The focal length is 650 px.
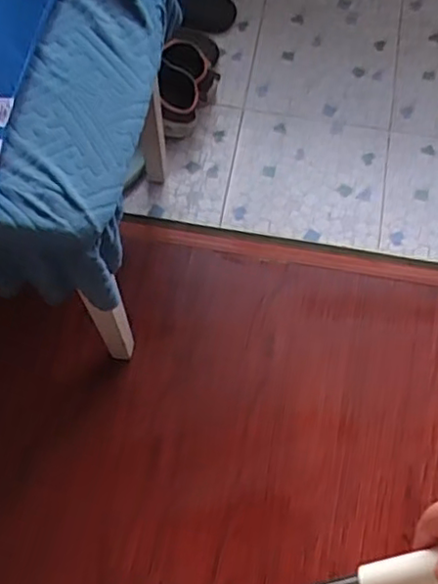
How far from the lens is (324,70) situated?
147.9 centimetres

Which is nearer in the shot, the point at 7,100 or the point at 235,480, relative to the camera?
the point at 7,100

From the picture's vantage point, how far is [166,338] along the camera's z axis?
1155mm

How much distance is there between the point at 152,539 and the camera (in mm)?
1017

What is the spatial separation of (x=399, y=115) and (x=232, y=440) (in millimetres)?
782

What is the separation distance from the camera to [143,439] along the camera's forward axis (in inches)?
44.80

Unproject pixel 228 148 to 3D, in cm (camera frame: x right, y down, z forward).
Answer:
(1.7, -29.4, 136.1)

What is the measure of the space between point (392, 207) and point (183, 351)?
515 mm

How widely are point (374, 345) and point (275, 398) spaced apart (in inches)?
8.07

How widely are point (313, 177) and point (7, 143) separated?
71.9 centimetres

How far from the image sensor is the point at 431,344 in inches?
45.60

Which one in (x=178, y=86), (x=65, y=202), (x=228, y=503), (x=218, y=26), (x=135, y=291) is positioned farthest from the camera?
(x=218, y=26)

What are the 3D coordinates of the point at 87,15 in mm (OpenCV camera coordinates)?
(-177, -367, 882)

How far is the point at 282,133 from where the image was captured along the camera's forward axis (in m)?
1.381

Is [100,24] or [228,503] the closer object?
[100,24]

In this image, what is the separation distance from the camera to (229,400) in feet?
3.697

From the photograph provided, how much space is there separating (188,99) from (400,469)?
2.759ft

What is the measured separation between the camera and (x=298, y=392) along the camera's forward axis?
114.2 cm

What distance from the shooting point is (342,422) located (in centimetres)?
112.5

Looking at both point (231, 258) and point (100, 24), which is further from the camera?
point (231, 258)

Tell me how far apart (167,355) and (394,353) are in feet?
1.329

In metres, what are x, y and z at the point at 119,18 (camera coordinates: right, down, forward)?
(-0.133, -0.361, 0.879)

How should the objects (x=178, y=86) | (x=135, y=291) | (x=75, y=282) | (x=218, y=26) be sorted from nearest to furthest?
1. (x=75, y=282)
2. (x=135, y=291)
3. (x=178, y=86)
4. (x=218, y=26)
